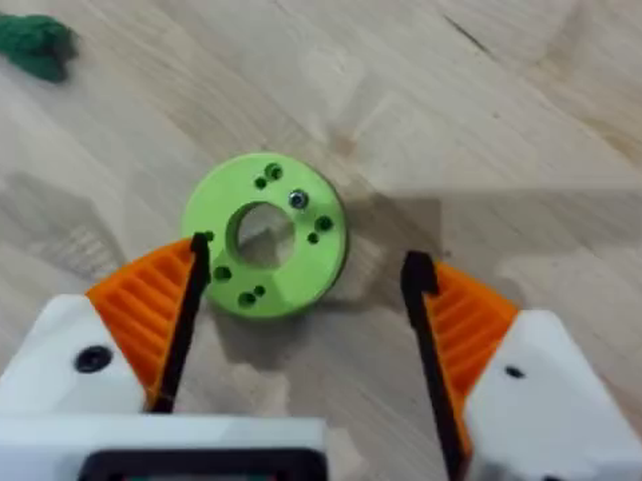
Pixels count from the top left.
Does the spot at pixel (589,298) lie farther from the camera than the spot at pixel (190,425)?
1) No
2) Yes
2
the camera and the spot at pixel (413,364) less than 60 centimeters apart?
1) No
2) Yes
2
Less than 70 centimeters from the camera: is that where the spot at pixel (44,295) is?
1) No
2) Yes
2
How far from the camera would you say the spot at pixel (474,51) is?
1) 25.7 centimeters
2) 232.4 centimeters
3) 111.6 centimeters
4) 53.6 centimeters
1
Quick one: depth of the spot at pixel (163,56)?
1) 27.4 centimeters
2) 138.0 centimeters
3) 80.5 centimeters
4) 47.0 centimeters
1
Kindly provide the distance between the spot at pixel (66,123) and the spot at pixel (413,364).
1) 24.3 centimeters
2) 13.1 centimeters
1
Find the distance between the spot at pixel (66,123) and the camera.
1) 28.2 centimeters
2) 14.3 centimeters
1
